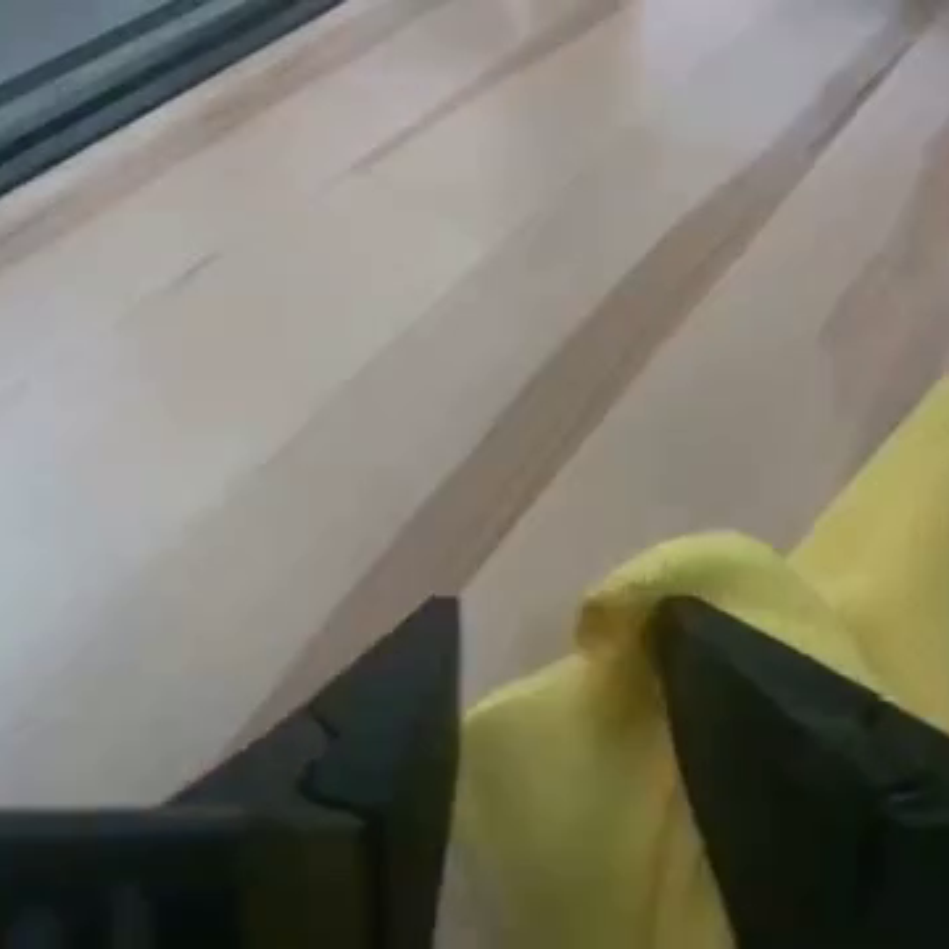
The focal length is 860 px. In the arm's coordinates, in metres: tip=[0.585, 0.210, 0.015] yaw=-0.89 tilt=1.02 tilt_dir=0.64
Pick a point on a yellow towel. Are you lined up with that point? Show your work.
Yellow towel: at (937, 591)
Going straight down, the gripper lands at: (544, 675)
Offset right in the image ≈ 0.063 m
Offset up in the image ≈ 0.016 m
Image right, in the arm's axes = (cos(yaw), sin(yaw)) = (cos(-0.89), sin(-0.89)) = (0.629, -0.777)
Image up, in the arm's axes = (-sin(yaw), cos(yaw)) = (0.777, 0.629)
Move = offset right * image right + offset up * image up = 0.063 * (0.629, -0.777) + 0.016 * (0.777, 0.629) = (0.052, -0.039) m
Target = tip + move = (0.585, 0.210) + (0.052, -0.039) = (0.637, 0.171) m
Length of the move = sqrt(0.052^2 + (-0.039)^2) = 0.065 m
Lined up (within 0.02 m)? 0.065 >= 0.02, so no
